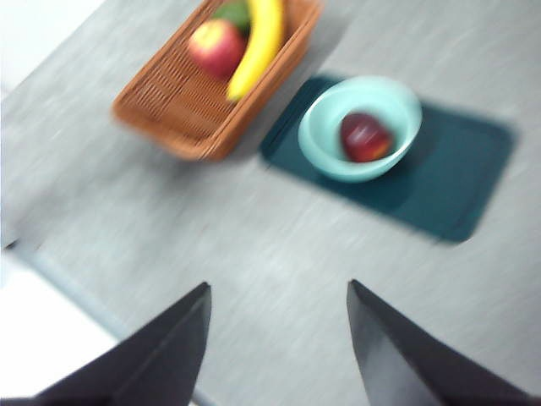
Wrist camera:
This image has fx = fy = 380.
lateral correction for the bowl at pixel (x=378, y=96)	right
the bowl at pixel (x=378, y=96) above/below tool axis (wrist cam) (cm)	up 2.7
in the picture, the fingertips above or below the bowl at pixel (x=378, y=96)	below
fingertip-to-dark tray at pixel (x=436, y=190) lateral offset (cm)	right 17.1
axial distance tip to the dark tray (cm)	28.3
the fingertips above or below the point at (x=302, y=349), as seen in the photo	above
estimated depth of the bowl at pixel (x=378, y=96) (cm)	43.1
